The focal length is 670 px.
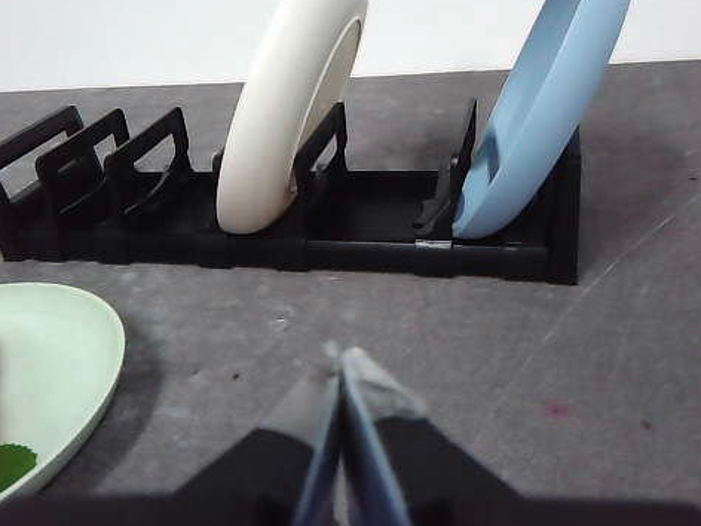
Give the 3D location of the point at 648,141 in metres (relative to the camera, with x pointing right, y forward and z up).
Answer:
(0.238, 0.538, 0.097)

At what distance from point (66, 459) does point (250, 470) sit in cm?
24.7

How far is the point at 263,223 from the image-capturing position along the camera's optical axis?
0.42 metres

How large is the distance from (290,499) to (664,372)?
0.29 metres

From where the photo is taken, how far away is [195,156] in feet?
2.06

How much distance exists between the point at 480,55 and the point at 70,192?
1.551ft

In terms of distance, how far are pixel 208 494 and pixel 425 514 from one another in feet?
0.08

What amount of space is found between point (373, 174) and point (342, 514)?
0.30 meters

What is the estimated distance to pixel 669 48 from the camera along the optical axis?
701mm

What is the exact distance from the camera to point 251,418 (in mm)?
327

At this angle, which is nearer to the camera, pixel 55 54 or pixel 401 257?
pixel 401 257

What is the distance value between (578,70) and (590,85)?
1.1 cm

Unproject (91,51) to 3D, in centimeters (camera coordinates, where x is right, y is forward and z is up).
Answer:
(-33.0, 84.4, 27.0)

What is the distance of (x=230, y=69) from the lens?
81.6cm

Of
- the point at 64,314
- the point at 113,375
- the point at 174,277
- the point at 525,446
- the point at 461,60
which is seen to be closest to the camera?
the point at 525,446

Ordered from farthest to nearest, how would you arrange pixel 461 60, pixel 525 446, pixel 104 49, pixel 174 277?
pixel 104 49
pixel 461 60
pixel 174 277
pixel 525 446

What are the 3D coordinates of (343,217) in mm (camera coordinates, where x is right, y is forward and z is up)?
(-5, 472, 32)

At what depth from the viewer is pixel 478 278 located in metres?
0.40

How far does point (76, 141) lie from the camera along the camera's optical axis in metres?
0.48

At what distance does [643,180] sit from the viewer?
483mm

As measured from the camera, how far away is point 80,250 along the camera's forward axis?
18.76 inches

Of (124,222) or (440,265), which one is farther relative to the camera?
(124,222)
